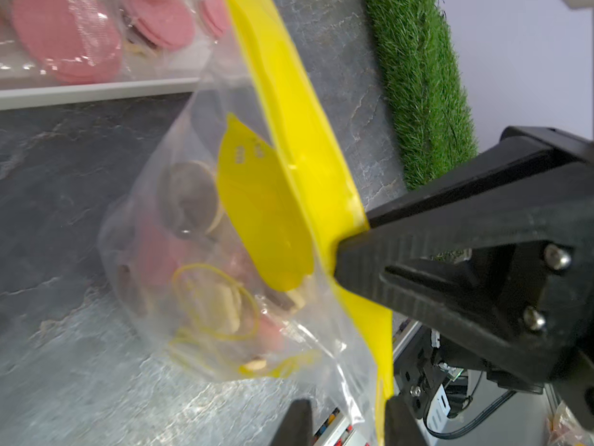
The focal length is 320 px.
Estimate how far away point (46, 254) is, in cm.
17.3
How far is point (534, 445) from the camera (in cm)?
58.7
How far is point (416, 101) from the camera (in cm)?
39.2
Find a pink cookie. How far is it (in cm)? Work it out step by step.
Location: (66, 31)
Opposite edges: (39, 61), (95, 0)
Apparent size = √((95 − 39)² + (61 − 0)²) = 83 px
Physical size ≈ 4.1 cm
Distance from the camera = focal length × physical size ÷ apparent size = 320 × 4.1 ÷ 83 = 15.8 cm
